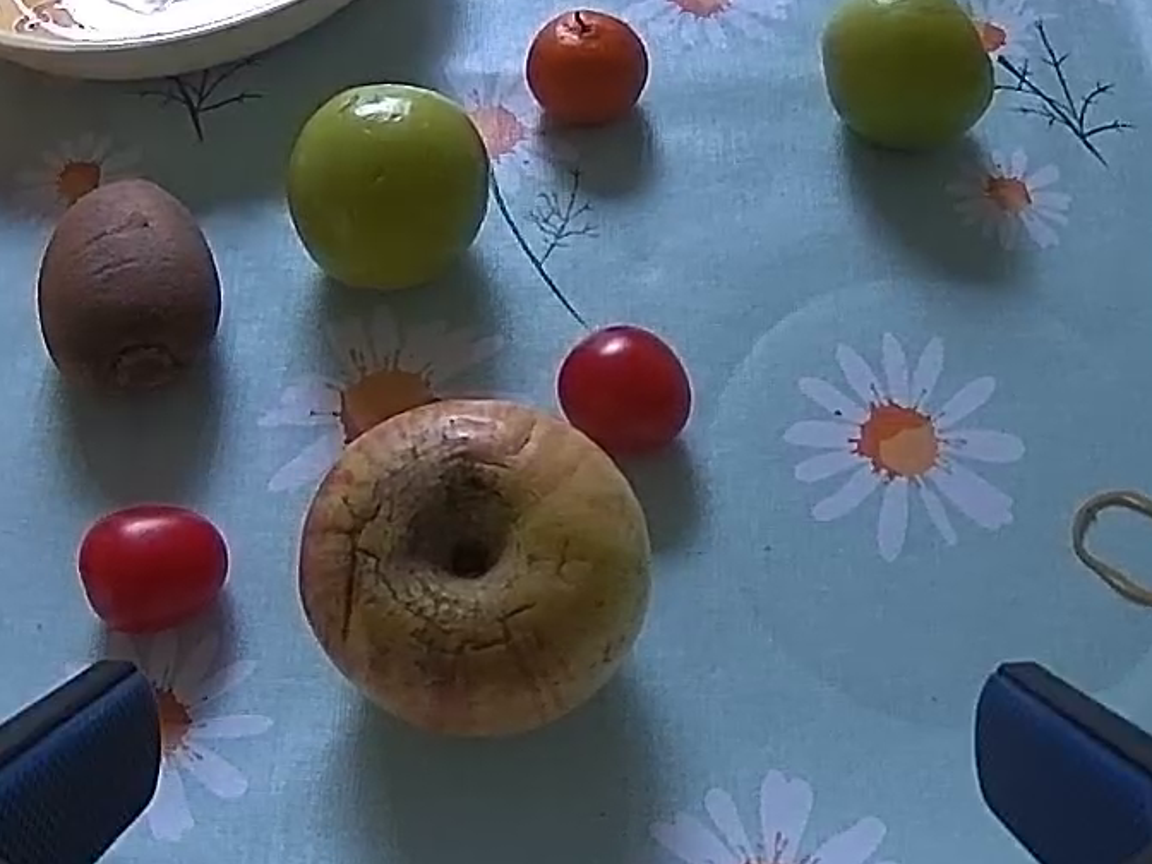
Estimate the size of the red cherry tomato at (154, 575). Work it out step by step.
Actual size ~ 2.9 cm
Edge pixels: (154, 506), (154, 631)
Size in the image = 631 - 506 = 125 px
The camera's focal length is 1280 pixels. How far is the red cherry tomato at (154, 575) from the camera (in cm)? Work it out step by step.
Distance = focal length * actual size / size in the image = 1280 * 2.9 / 125 = 29.7 cm
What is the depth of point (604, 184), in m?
0.377
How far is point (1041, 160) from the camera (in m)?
0.387
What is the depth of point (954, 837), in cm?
26.8
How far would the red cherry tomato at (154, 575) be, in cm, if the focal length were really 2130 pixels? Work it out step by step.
Distance = focal length * actual size / size in the image = 2130 * 2.9 / 125 = 49.4 cm
